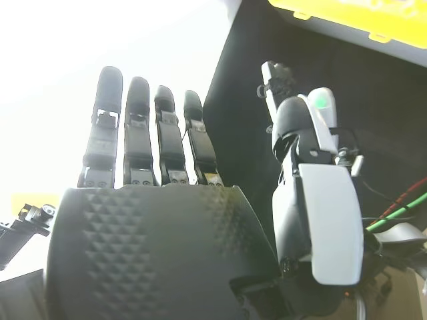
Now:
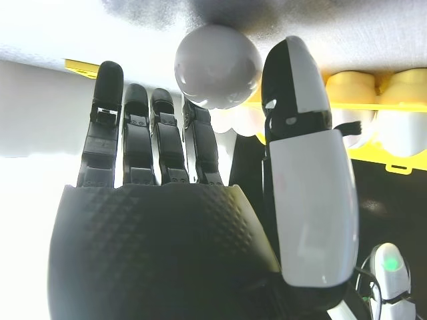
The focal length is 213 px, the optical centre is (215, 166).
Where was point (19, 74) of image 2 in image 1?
out of view
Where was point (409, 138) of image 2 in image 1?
out of view
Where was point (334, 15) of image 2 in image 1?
out of view
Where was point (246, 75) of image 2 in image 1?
out of view
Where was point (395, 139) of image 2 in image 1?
out of view
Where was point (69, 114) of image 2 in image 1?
out of view
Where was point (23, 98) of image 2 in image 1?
out of view
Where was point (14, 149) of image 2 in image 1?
out of view
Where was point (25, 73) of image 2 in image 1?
out of view
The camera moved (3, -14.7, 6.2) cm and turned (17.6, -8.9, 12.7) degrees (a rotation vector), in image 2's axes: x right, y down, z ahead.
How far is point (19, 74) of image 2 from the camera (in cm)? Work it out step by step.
Same point in image 1: out of view, so can't triangulate
Estimated depth ≈ 23.6 cm
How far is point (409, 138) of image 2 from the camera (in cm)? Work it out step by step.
Same point in image 1: out of view, so can't triangulate
Estimated depth ≈ 13.0 cm
